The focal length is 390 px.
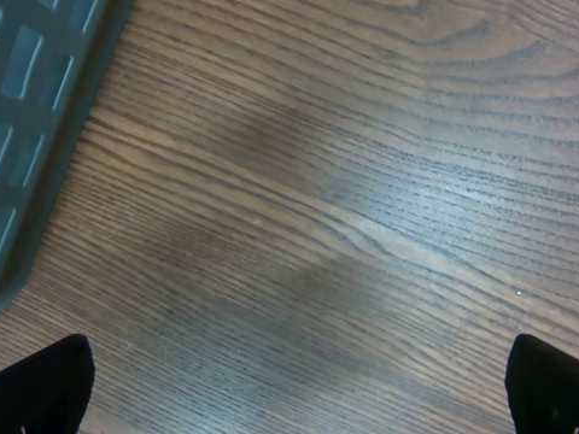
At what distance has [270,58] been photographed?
0.21m

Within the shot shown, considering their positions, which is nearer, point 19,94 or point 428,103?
point 19,94

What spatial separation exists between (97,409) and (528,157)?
0.28m

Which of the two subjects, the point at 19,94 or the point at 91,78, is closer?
the point at 19,94

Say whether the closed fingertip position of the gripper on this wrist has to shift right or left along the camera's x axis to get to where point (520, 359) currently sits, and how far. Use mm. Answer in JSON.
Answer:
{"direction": "right", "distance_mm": 49}

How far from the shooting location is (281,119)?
0.21m

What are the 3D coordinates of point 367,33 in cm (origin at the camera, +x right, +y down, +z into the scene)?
(4.2, -9.9, 20.9)

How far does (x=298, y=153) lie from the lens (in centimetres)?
21.4

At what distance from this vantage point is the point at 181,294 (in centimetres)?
22.0

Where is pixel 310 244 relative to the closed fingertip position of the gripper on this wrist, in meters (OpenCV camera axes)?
(0.011, -0.019, 0.119)

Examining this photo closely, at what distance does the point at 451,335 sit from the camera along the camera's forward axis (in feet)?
0.69

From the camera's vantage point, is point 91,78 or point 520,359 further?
point 91,78

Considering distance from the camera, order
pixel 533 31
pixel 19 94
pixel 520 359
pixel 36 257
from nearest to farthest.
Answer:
pixel 520 359 < pixel 19 94 < pixel 533 31 < pixel 36 257

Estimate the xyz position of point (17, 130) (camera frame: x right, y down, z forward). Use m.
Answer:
(-0.108, -0.034, 0.155)

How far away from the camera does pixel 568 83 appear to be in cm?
20.3

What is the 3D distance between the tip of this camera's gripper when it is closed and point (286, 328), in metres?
0.12

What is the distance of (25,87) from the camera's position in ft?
0.49

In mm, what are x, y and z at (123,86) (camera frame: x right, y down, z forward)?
(-92, -73, 219)

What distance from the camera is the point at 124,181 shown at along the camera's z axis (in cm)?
22.1

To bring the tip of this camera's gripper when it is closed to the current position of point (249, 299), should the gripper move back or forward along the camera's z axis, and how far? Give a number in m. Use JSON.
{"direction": "forward", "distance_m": 0.123}

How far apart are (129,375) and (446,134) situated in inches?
8.75

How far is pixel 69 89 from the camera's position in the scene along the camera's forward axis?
0.18 meters

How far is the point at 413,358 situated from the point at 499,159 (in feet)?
0.38

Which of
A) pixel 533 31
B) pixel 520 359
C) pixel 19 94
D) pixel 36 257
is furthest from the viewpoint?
pixel 36 257

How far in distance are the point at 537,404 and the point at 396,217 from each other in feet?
0.46

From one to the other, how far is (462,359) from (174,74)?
22.3 cm

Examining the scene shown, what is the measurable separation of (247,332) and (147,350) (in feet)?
0.19
